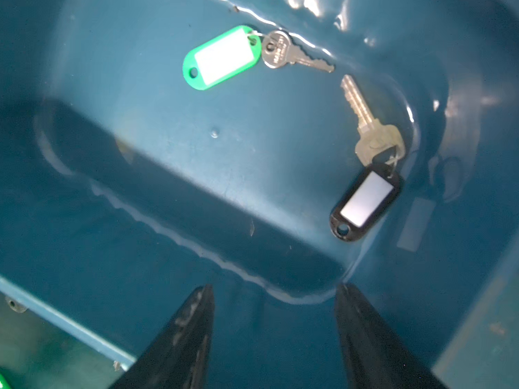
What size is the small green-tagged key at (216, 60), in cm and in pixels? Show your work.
Physical span ≈ 4.9 cm
Edge pixels: (184, 77), (259, 38)
Span in pixels = sqrt((259 - 184)^2 + (77 - 38)^2) = 85 px
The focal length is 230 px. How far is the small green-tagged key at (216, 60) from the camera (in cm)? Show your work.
Depth = focal length * physical span / span in pixels = 230 * 4.9 / 85 = 13.3 cm
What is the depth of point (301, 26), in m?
0.129
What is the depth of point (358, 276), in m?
0.138
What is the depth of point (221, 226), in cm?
14.8
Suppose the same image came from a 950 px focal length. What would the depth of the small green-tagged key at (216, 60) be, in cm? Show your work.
Depth = focal length * physical span / span in pixels = 950 * 4.9 / 85 = 54.8 cm
